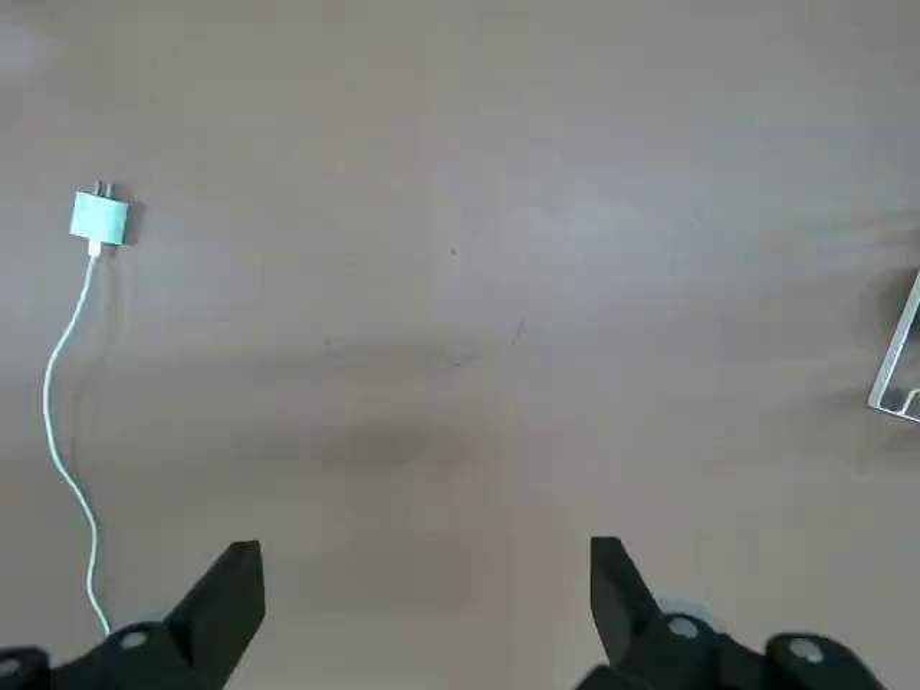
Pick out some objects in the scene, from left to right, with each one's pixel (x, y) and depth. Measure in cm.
- white charger with cable: [98, 217], 54.0 cm
- silver metal frame: [884, 397], 53.7 cm

